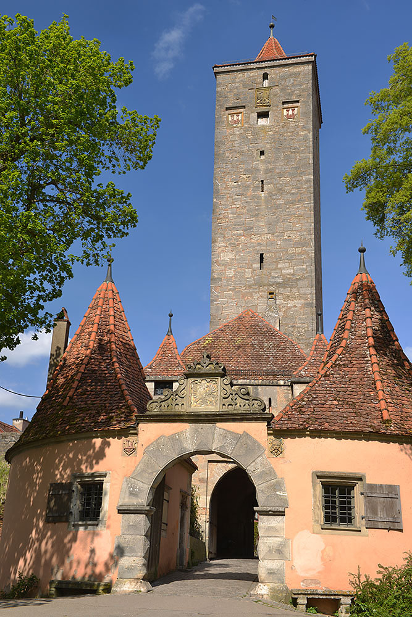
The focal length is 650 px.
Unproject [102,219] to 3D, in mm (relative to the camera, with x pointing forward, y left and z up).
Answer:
(12625, 2014, 1731)

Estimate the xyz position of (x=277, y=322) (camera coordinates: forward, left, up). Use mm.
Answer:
(29188, -3207, -627)

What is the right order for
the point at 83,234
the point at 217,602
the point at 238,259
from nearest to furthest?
the point at 217,602 → the point at 83,234 → the point at 238,259

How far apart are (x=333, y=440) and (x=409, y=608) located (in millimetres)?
3053

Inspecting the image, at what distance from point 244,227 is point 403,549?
70.7ft

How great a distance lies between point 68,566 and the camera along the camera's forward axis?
12.1m

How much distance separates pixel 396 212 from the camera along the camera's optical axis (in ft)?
40.9

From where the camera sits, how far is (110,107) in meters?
12.9

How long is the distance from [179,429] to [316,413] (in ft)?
8.75

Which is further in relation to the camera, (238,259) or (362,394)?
(238,259)

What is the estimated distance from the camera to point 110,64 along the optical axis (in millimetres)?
12750

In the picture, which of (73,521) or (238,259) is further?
(238,259)

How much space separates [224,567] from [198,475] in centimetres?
340

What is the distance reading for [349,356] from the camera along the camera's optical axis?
1367 centimetres

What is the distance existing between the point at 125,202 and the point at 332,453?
625 centimetres

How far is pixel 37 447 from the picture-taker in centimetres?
1363

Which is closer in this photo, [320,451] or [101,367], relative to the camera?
[320,451]

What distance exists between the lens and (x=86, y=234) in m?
12.7

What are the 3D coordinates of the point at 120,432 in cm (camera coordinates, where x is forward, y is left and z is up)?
(1269, 169, -243)

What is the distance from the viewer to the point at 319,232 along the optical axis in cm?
3259

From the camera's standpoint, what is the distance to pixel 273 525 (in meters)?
11.7

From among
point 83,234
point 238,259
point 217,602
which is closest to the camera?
point 217,602

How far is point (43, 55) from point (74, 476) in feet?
26.2
